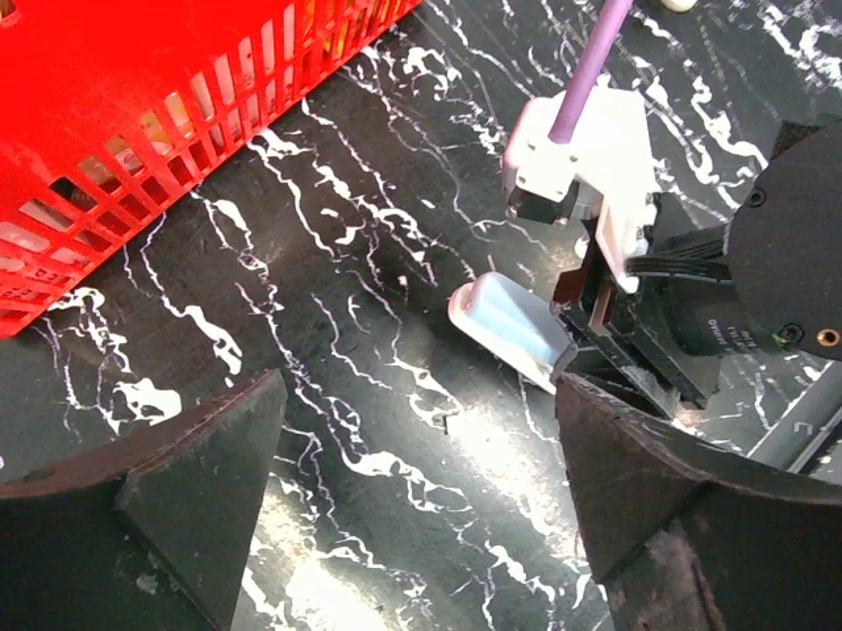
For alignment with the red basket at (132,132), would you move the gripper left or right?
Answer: Looks like left.
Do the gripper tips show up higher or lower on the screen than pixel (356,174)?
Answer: The gripper tips are lower in the picture.
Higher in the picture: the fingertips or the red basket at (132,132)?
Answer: In the picture, the red basket at (132,132) appears higher than the fingertips.
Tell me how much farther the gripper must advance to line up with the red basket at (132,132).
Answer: About 0.131 metres along the axis.
